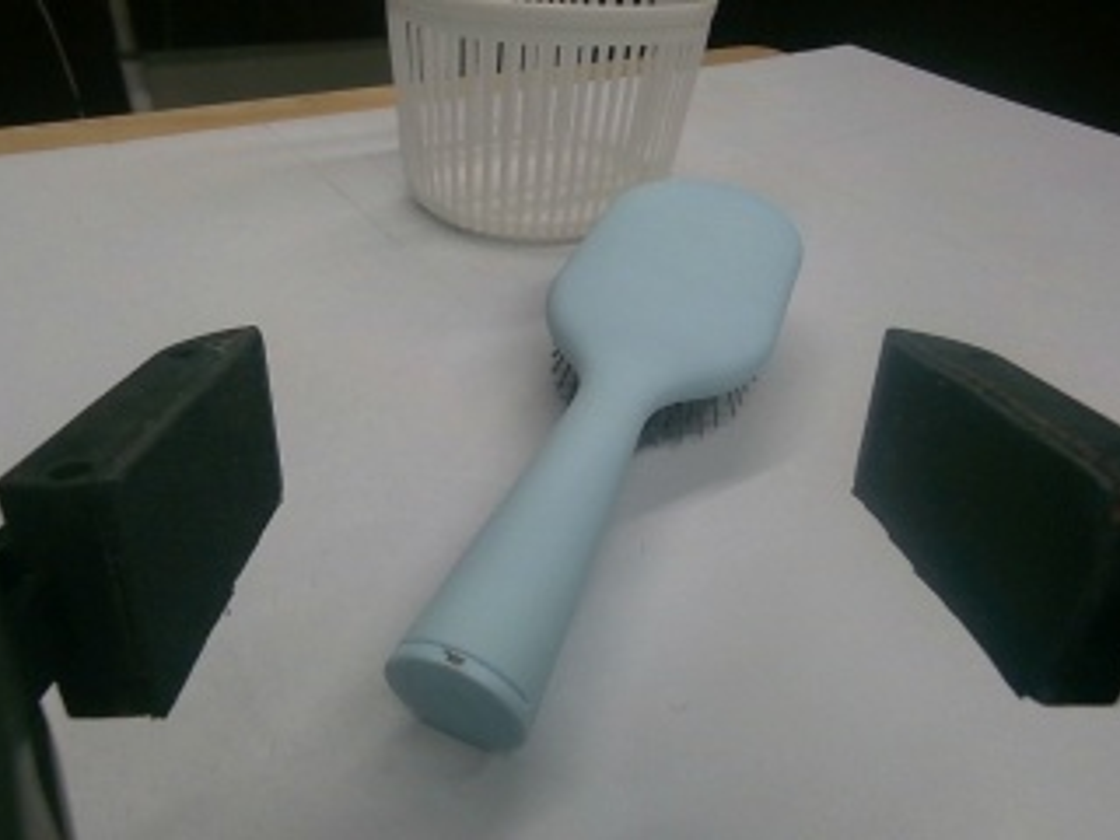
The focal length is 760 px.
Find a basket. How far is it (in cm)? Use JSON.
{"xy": [544, 82], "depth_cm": 28.2}
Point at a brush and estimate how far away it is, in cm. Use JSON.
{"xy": [670, 299], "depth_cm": 23.1}
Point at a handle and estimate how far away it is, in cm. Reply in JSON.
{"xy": [474, 659], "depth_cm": 13.9}
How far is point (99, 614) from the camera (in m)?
0.07
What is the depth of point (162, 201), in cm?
34.1
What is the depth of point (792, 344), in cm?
28.9
